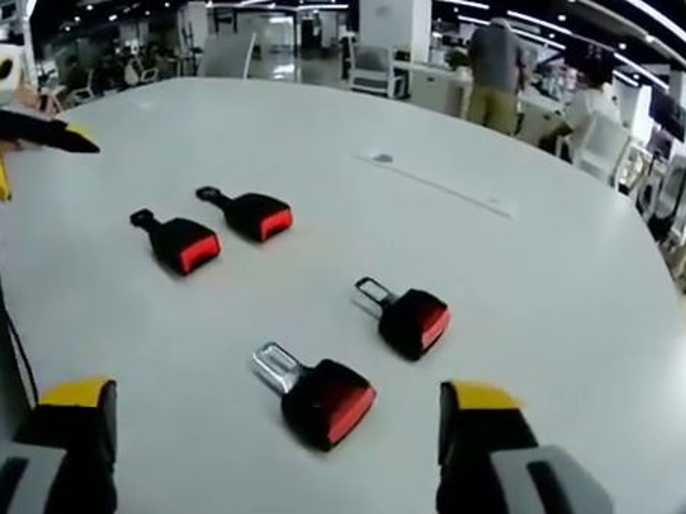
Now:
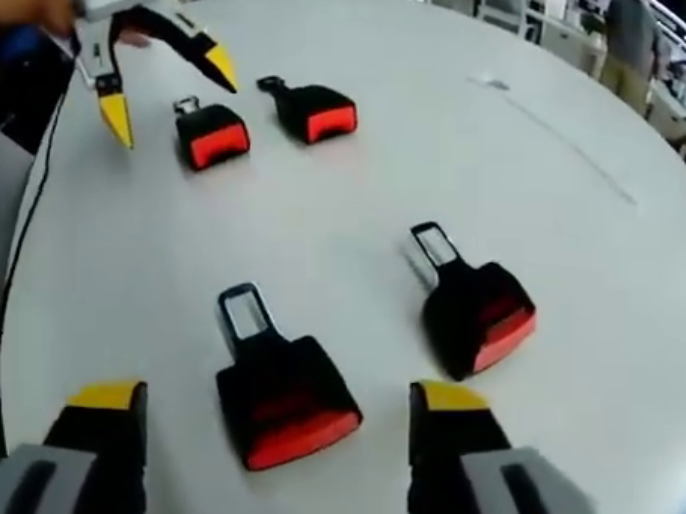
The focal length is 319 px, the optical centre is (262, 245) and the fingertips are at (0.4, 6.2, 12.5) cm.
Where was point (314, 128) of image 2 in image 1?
[264, 230]
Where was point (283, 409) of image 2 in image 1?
[329, 402]
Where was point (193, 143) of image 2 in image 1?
[181, 254]
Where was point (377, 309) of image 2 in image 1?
[349, 338]
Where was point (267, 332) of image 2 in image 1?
[297, 366]
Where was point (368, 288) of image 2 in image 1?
[340, 327]
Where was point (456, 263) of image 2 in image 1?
[389, 296]
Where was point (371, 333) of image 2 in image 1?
[352, 352]
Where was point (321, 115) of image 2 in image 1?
[269, 219]
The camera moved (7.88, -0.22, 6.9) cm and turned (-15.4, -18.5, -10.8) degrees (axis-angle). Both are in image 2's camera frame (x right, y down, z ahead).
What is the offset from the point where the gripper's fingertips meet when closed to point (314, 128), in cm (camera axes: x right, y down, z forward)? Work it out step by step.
In image 1: (264, 230)
Lens distortion: small
Corrected for the turn = (264, 230) rotated by (15.4, 18.5, 10.8) degrees = (386, 148)
Shift in x = 386 - 314 = 72 px
Pixels from centre = 386 - 262 = 124 px
Depth = (focal length * move right - pixels from centre * move ahead) / shift = (319 * 7.88 - 124 * 6.9) / 72 = (2513.72 - 855.6) / 72 = 1658.12 / 72 = 23.0 cm
Right of the camera ~ 3.9 cm
Down from the camera ~ -8.9 cm
From the fingertips = (right, down, depth) - fingertips = (3.9, -8.9, 23.0) - (0.4, 6.2, 12.5) = (3.5, -15.1, 10.5) cm
Between the fingers? no
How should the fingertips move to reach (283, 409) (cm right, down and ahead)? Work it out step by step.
In image 1: (329, 402)
Lens distortion: noticeable, but triangulation still works here
Corrected for the turn = (329, 402) rotated by (15.4, 18.5, 10.8) degrees = (411, 336)
Shift in x = 411 - 283 = 128 px
Pixels from centre = 411 - 262 = 149 px
Depth = (focal length * move right - pixels from centre * move ahead) / shift = (319 * 7.88 - 149 * 6.9) / 128 = (2513.72 - 1028.1) / 128 = 1485.62 / 128 = 11.6 cm
Right of the camera ~ 0.8 cm
Down from the camera ~ 6.6 cm
From the fingertips = (right, down, depth) - fingertips = (0.8, 6.6, 11.6) - (0.4, 6.2, 12.5) = (0.4, 0.4, -0.9) cm
Between the fingers? yes
